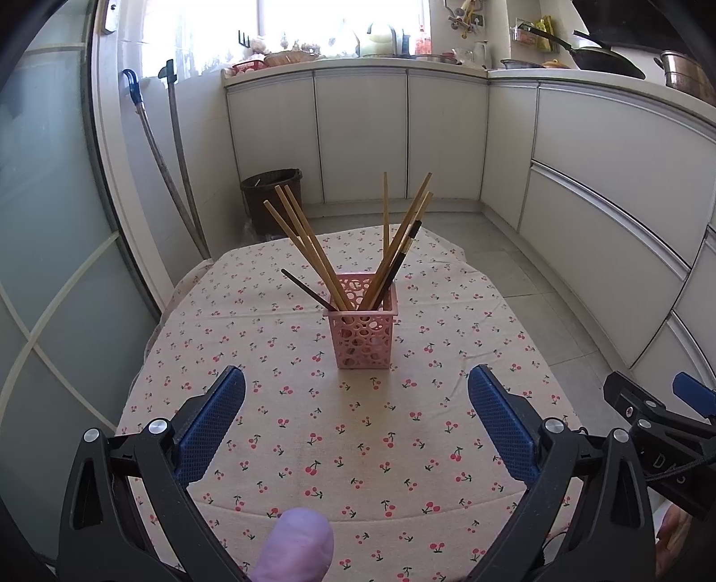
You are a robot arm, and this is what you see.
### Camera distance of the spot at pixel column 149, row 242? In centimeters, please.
It's about 42.9 centimeters away.

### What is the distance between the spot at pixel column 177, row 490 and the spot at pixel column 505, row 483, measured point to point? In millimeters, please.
About 305 millimeters apart.

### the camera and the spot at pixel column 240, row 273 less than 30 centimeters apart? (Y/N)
N.

